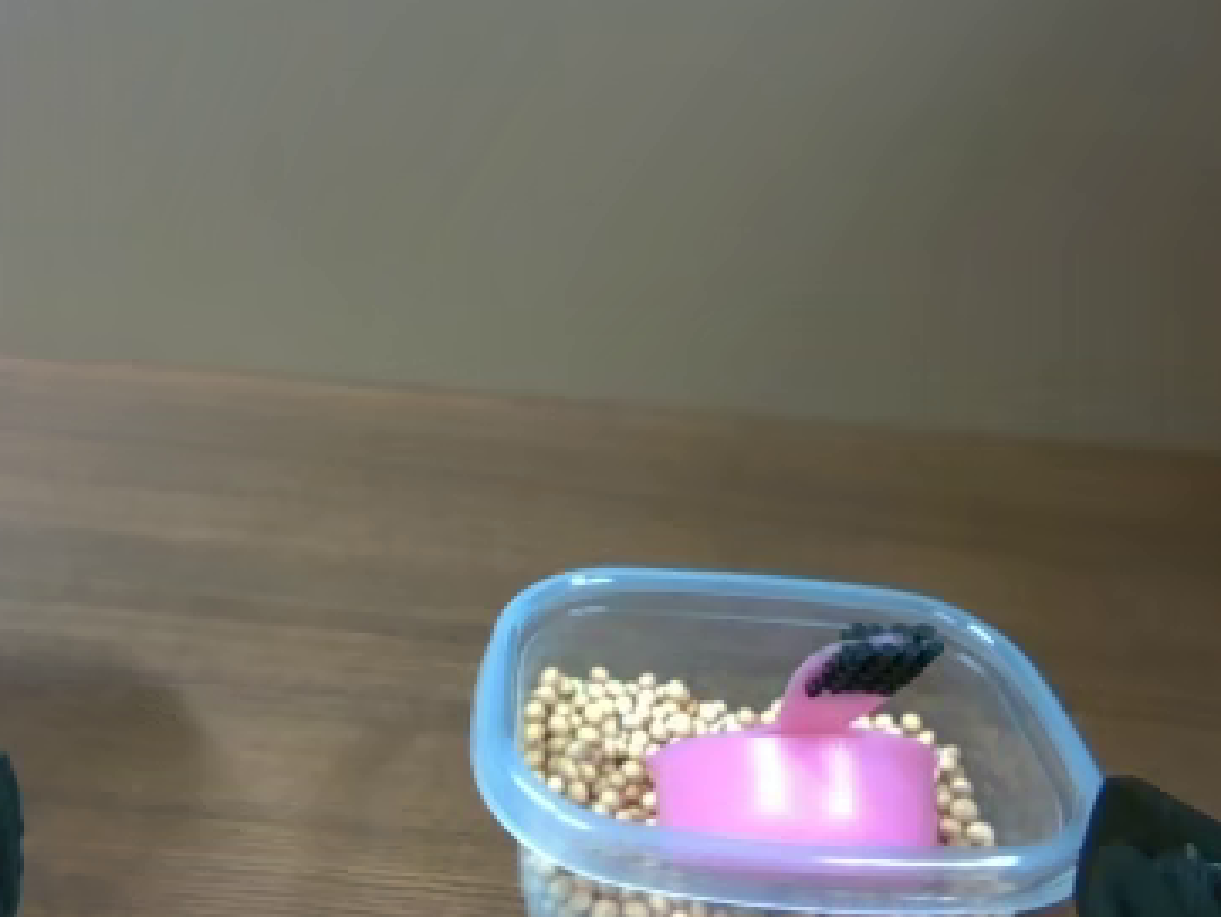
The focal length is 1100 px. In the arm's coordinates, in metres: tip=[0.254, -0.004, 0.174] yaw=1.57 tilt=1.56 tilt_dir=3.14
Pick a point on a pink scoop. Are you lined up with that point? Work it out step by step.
Pink scoop: pixel (803, 786)
Spot straight below the gripper: below the image
Offset right in the image ≈ 0.069 m
Offset up in the image ≈ 0.127 m
Image right, in the arm's axes = (cos(yaw), sin(yaw)) = (cos(1.57), sin(1.57)) = (0.001, 1.000)
Image up, in the arm's axes = (-sin(yaw), cos(yaw)) = (-1.000, 0.001)
Move = offset right × image right + offset up × image up = 0.069 × (0.001, 1.000) + 0.127 × (-1.000, 0.001) = (-0.127, 0.069) m
New position = tip + move = (0.254, -0.004) + (-0.127, 0.069) = (0.127, 0.065) m
Distance to move = √((-0.127)² + 0.069²) = 0.145 m
Lined up (within 0.02 m)? 0.145 ≥ 0.02, so no
